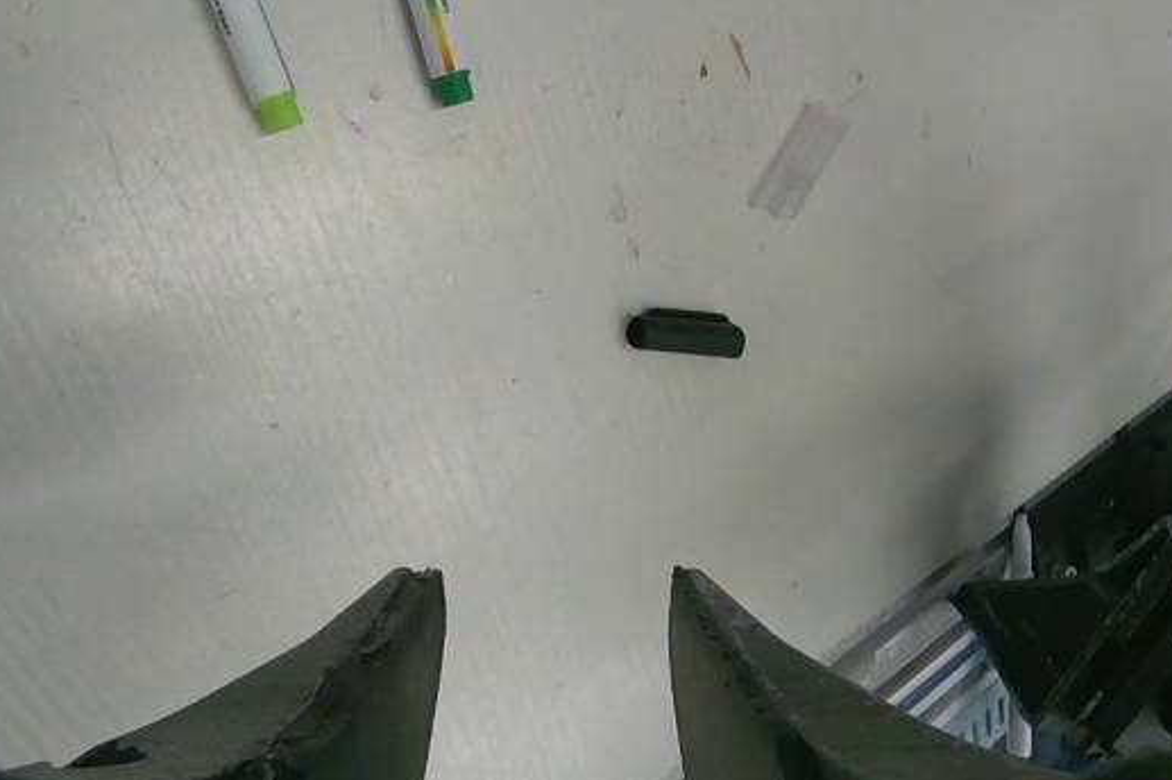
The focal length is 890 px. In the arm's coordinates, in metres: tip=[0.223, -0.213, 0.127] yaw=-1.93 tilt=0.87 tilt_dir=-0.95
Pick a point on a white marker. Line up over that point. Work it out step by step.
White marker: pixel (236, 28)
Spot straight below the gripper: (332, 478)
Offset right in the image: about -0.022 m
Offset up in the image: about 0.107 m
Image right, in the arm's axes = (cos(yaw), sin(yaw)) = (cos(-1.93), sin(-1.93)) = (-0.352, -0.936)
Image up, in the arm's axes = (-sin(yaw), cos(yaw)) = (0.936, -0.352)
Move = offset right * image right + offset up * image up = -0.022 * (-0.352, -0.936) + 0.107 * (0.936, -0.352) = (0.108, -0.017) m
New position = tip + move = (0.223, -0.213) + (0.108, -0.017) = (0.331, -0.230) m
Length of the move = sqrt(0.108^2 + (-0.017)^2) = 0.109 m
Already lined up (within 0.02 m)? 0.109 >= 0.02, so no
